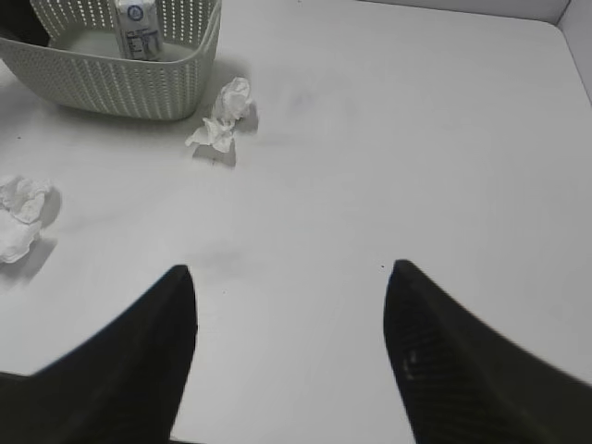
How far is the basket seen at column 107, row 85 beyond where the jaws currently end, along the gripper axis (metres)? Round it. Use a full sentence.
Along where the gripper points, the separation between its tips and the basket seen at column 107, row 85 is 0.34 metres.
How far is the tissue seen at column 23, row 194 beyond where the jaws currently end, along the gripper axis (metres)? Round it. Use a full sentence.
Along where the gripper points, the separation between its tips and the tissue seen at column 23, row 194 is 0.26 metres.
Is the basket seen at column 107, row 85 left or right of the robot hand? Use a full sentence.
To line up with the basket seen at column 107, row 85, the gripper must shift left.
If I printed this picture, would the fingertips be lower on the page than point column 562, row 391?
No.
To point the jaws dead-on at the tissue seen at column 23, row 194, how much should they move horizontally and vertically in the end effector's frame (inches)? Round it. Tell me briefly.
The gripper should go 9 inches left and 3 inches down.
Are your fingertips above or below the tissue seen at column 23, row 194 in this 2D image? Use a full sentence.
The fingertips appear below the tissue seen at column 23, row 194 in the 2D image.
